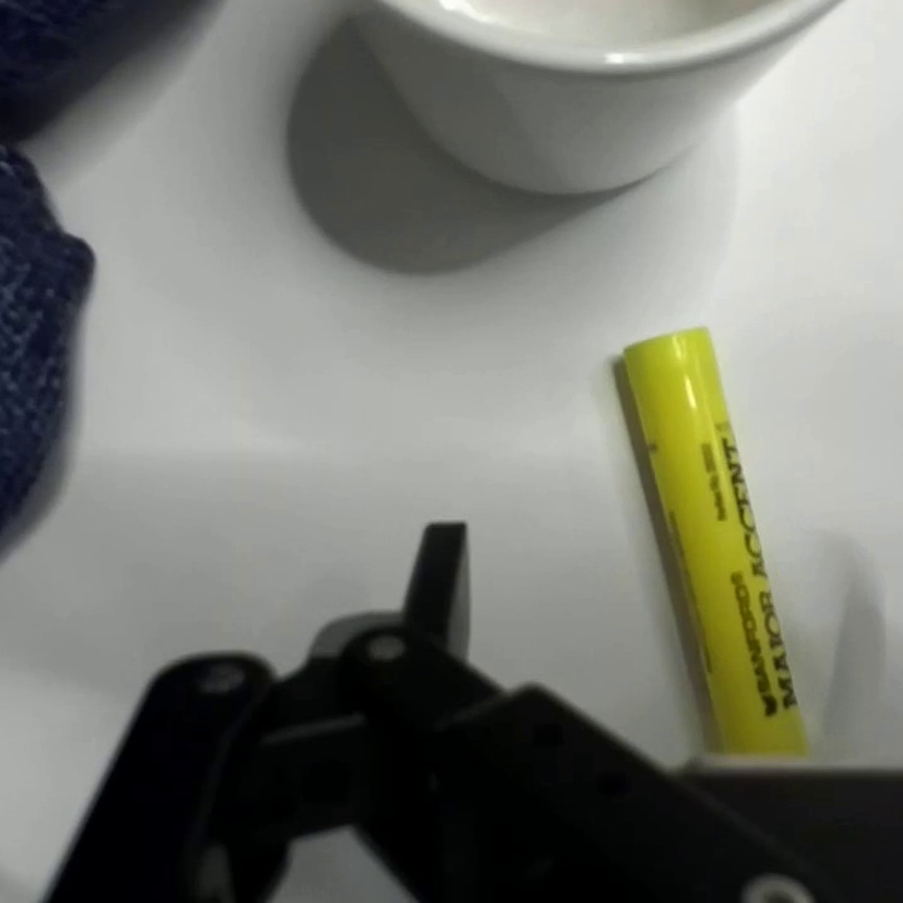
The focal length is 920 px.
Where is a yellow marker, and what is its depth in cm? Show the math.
Pixel: (715, 502)
Endpoints: (677, 558), (758, 538)
Span in pixels = sqrt((758 - 677)**2 + (558 - 538)**2) = 83 px
Real span ~ 1.7 cm
Depth = focal length * real span / span in pixels = 920 * 1.7 / 83 = 18.8 cm
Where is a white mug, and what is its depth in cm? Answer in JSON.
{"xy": [571, 118], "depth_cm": 13.2}
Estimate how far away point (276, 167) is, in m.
0.196
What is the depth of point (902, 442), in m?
0.202
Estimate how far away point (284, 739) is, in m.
0.108
